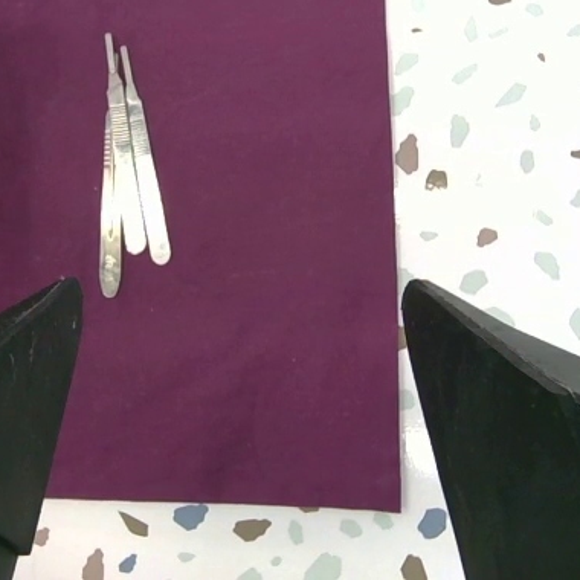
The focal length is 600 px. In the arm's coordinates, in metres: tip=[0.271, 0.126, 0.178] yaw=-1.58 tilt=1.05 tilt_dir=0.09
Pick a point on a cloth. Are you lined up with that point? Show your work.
Cloth: pixel (237, 377)
Going straight down, the gripper lands at: (299, 308)
Gap right in the image ≈ -0.033 m
Gap up in the image ≈ -0.035 m
Image right, in the arm's axes = (cos(yaw), sin(yaw)) = (cos(-1.58), sin(-1.58)) = (-0.009, -1.000)
Image up, in the arm's axes = (-sin(yaw), cos(yaw)) = (1.000, -0.009)
Move = gap right × image right + gap up × image up = -0.033 × (-0.009, -1.000) + (-0.035) × (1.000, -0.009) = (-0.035, 0.033) m
New position = tip + move = (0.271, 0.126) + (-0.035, 0.033) = (0.236, 0.159) m
Length of the move = √((-0.035)² + 0.033²) = 0.048 m
Lined up (within 0.02 m)? 0.048 ≥ 0.02, so no
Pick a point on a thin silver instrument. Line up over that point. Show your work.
Thin silver instrument: pixel (151, 206)
Going straight down, the gripper lands at: (299, 308)
Gap right in the image ≈ -0.079 m
Gap up in the image ≈ 0.054 m
Image right, in the arm's axes = (cos(yaw), sin(yaw)) = (cos(-1.58), sin(-1.58)) = (-0.009, -1.000)
Image up, in the arm's axes = (-sin(yaw), cos(yaw)) = (1.000, -0.009)
Move = gap right × image right + gap up × image up = -0.079 × (-0.009, -1.000) + 0.054 × (1.000, -0.009) = (0.055, 0.079) m
New position = tip + move = (0.271, 0.126) + (0.055, 0.079) = (0.326, 0.205) m
Length of the move = √(0.055² + 0.079²) = 0.096 m
Lined up before the move (within 0.02 m)? 0.096 ≥ 0.02, so no
